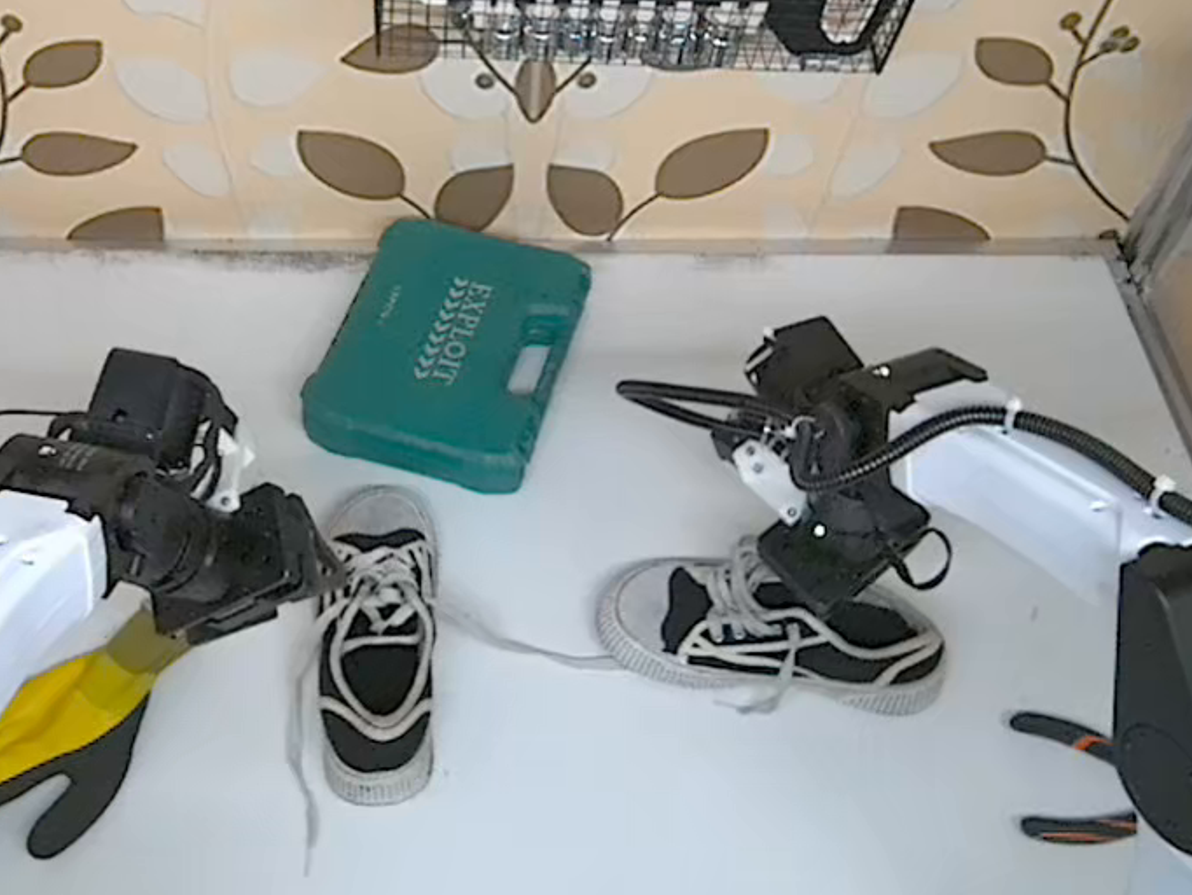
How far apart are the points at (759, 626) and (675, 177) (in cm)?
47.1
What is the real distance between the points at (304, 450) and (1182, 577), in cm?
69.6
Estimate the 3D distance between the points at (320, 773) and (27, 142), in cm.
63.8
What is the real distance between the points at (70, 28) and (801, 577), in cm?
73.5
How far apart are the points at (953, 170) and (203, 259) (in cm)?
70.9
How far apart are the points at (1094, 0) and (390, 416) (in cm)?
67.7
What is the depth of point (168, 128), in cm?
116.0
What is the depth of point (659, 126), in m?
1.154
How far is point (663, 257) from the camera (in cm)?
123.0
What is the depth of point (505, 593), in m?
1.005
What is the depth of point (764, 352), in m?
0.822
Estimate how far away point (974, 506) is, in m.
0.641
